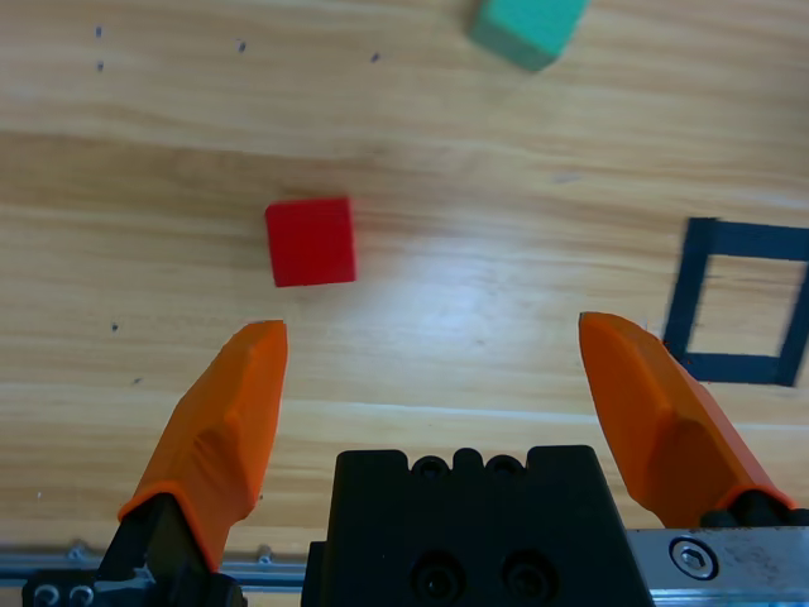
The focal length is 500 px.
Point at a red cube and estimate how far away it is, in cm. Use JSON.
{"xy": [310, 233], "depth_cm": 23.7}
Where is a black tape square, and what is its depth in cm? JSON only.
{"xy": [709, 237], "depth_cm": 29.3}
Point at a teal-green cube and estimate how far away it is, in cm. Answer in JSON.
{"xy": [529, 32], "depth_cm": 22.0}
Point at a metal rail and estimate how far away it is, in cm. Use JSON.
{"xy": [695, 565], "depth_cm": 6.7}
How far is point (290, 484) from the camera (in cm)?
31.5
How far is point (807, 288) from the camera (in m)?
0.307
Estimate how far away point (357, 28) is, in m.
0.251
